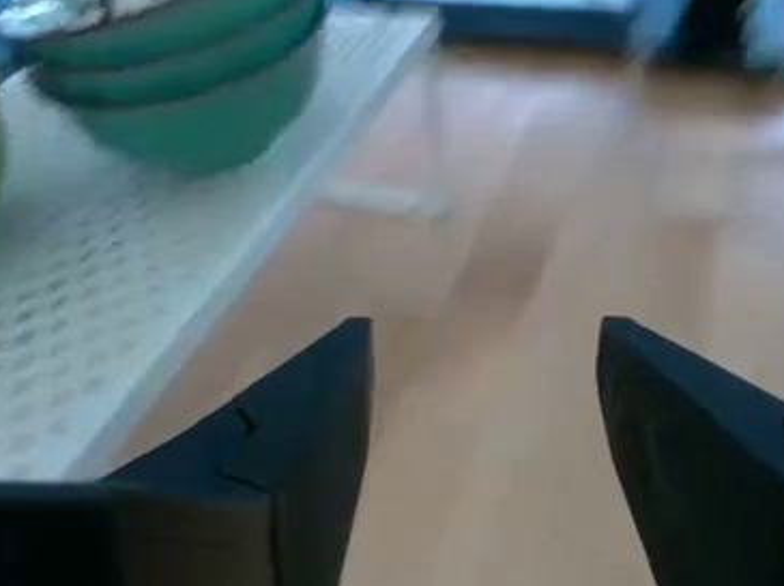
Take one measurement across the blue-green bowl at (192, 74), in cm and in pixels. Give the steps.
Real span: about 9.9 cm
Opposite edges: (56, 100), (321, 13)
Apparent span = sqrt((321 - 56)^2 + (100 - 13)^2) = 279 px
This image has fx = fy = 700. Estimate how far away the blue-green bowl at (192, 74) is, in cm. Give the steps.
Distance from the camera = focal length * real span / apparent span = 700 * 9.9 / 279 = 24.8 cm
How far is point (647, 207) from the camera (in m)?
0.448
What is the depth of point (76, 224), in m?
0.277
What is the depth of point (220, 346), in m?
0.401
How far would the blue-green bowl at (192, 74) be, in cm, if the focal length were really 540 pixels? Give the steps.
Distance from the camera = focal length * real span / apparent span = 540 * 9.9 / 279 = 19.2 cm
